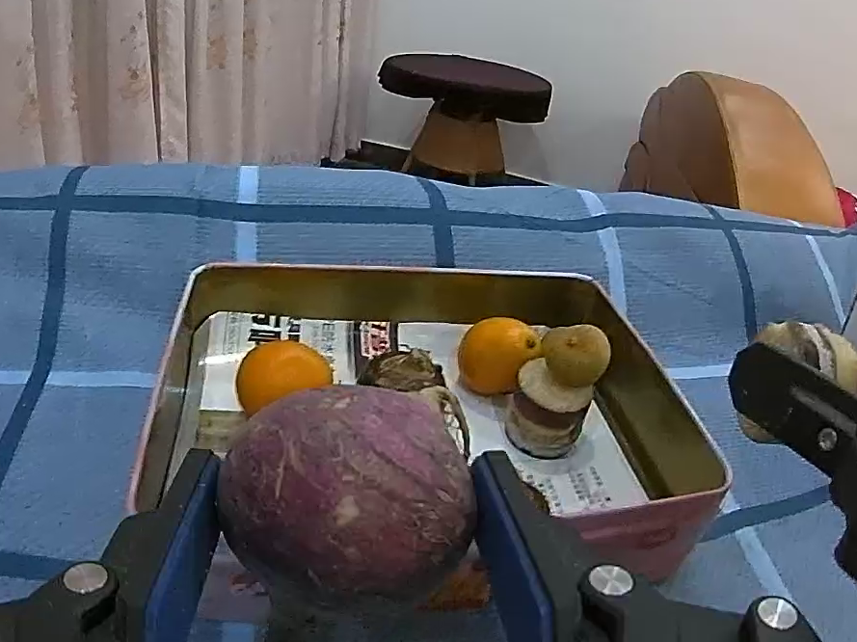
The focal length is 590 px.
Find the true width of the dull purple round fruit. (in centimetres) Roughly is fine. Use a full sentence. The width across the dull purple round fruit works out to 5 centimetres.
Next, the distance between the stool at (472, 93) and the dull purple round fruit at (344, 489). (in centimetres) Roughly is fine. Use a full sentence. Taking depth into account, the stool at (472, 93) and the dull purple round fruit at (344, 489) are 194 centimetres apart.
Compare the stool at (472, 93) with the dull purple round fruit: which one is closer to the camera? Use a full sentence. Comparing the stool at (472, 93) with the dull purple round fruit, the nearer to the camera is the dull purple round fruit.
